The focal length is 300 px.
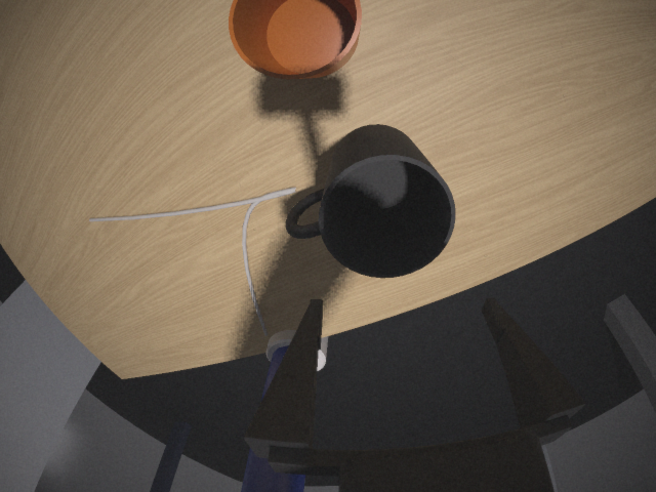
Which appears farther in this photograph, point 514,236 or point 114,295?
point 114,295

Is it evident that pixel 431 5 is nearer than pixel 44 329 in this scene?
Yes

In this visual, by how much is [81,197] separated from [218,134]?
0.25 meters

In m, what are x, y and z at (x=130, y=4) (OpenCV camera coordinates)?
(-0.204, -0.249, 0.183)

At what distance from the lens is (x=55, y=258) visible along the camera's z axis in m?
0.39

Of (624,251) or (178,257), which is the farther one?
(624,251)

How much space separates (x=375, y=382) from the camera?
67.93 inches

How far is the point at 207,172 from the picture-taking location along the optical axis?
28.7cm

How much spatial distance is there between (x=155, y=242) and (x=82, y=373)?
133.6 centimetres

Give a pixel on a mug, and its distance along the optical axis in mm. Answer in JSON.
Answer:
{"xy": [379, 205], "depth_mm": 289}

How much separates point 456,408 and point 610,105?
7.657ft

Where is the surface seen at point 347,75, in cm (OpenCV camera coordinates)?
(1.7, -14.8, 22.8)

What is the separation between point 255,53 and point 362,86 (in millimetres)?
99

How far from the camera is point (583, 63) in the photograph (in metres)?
0.18

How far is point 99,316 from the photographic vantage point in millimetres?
457

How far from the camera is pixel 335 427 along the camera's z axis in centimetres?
217.8

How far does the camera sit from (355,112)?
0.24 m

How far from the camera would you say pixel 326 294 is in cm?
36.3
